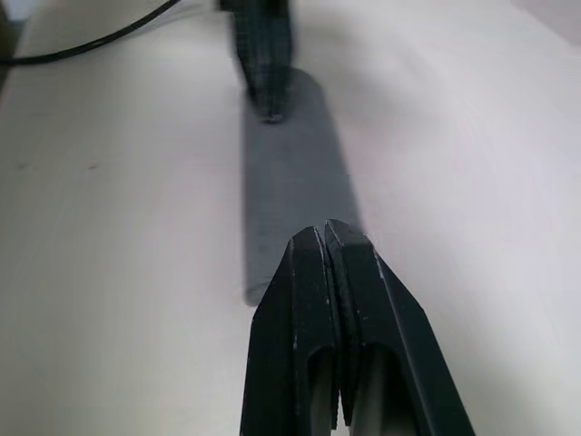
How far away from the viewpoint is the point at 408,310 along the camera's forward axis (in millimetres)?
65

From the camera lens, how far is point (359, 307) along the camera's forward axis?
0.203 feet

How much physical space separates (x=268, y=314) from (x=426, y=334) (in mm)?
28

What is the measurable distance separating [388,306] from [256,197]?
126 mm

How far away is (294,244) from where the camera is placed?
0.08m

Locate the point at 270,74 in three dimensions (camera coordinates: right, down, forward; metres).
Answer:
(-0.008, -0.075, 0.185)

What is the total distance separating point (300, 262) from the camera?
0.07 meters

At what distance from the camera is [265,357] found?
0.06 metres

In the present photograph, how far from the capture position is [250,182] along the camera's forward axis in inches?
7.36

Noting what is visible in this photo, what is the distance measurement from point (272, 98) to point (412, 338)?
15.6 cm

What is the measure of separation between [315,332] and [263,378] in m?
0.01

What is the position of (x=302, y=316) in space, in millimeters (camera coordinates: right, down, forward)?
(3, 17, 61)

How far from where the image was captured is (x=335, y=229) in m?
0.08

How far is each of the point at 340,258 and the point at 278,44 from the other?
15.1cm

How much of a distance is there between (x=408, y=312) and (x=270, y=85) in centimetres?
15.1

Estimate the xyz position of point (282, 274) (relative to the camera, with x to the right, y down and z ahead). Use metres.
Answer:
(0.000, 0.011, 0.071)

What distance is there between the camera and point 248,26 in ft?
0.60

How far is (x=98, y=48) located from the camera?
0.27 meters
